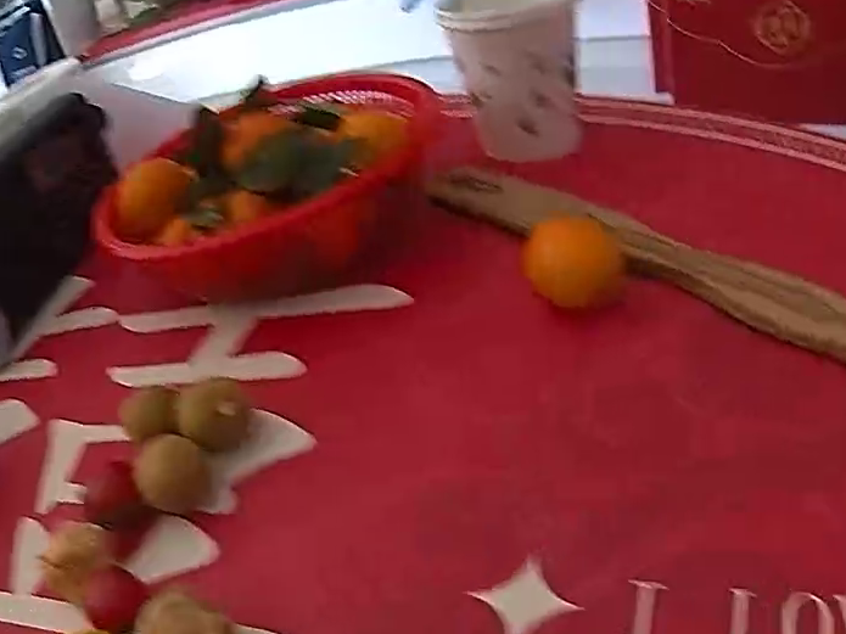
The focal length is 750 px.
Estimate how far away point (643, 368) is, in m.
0.247
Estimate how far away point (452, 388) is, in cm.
25.8
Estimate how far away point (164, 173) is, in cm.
31.0
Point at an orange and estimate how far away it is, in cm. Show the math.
Position in the image: (570, 258)
Opposite edges: (522, 263), (625, 263)
Size in pixels = 625 - 522 = 103 px
Physical size ~ 3.6 cm
Distance = focal length * physical size / size in pixels = 750 * 3.6 / 103 = 26.2 cm
